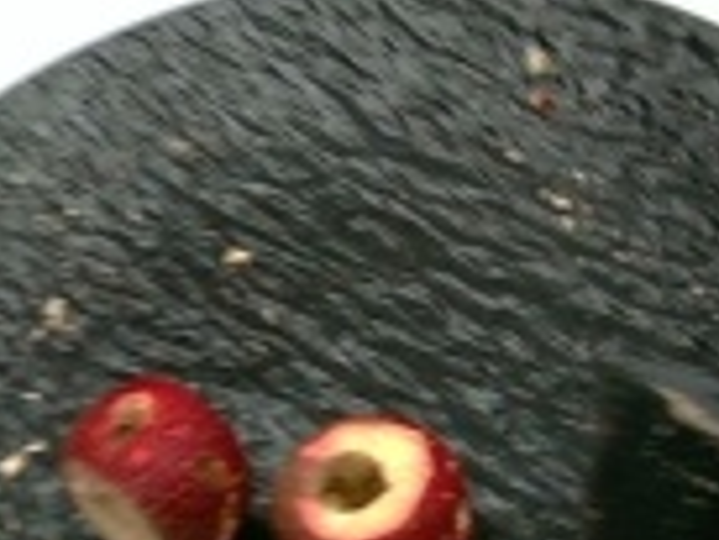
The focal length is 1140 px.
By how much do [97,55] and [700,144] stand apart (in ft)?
0.422

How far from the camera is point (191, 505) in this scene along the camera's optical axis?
0.166m

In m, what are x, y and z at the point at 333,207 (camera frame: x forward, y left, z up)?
(0.227, 0.006, 0.012)

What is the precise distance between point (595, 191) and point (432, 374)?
4.4 centimetres

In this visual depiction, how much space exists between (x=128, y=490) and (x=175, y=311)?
6.0cm

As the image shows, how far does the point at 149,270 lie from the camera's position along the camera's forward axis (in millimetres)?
227

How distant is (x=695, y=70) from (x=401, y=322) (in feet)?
0.220

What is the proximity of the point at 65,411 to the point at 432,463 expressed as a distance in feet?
0.248

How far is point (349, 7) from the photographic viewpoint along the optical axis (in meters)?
0.251

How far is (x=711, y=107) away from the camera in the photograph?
0.692ft

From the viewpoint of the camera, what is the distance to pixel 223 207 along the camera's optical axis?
232mm

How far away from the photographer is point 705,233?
199 mm

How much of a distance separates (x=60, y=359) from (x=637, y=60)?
120 mm

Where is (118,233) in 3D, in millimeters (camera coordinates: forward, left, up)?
(234, 50, 8)

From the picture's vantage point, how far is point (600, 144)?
0.711 feet

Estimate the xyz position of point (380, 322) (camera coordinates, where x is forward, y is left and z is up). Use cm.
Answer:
(20.7, -0.3, -0.9)

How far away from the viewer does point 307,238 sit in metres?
0.223

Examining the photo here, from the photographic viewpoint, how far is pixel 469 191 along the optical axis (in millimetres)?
221
